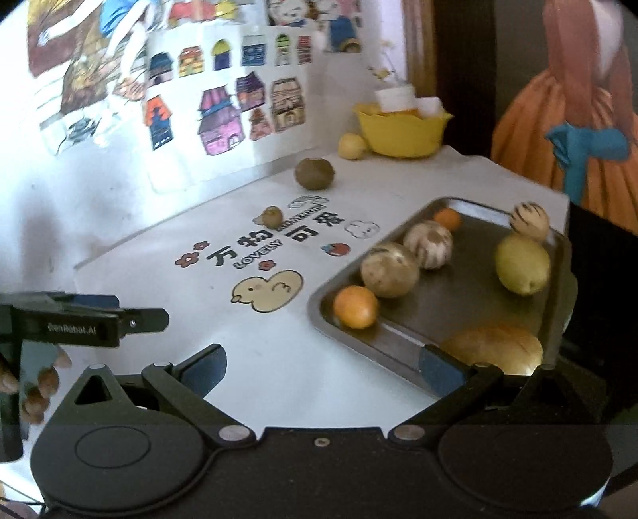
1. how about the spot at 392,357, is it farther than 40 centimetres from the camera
no
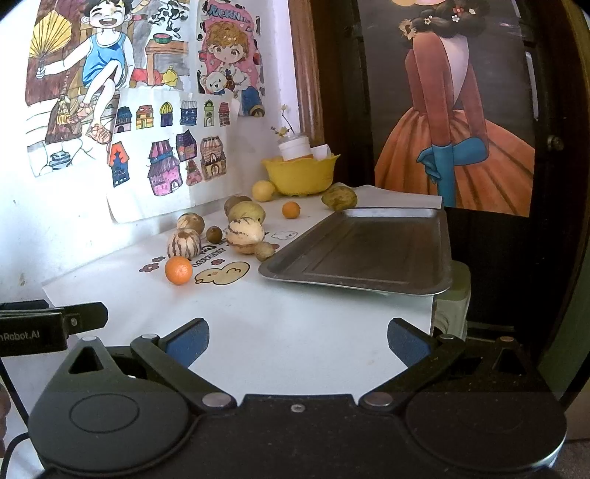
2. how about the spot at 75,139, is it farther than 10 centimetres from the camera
yes
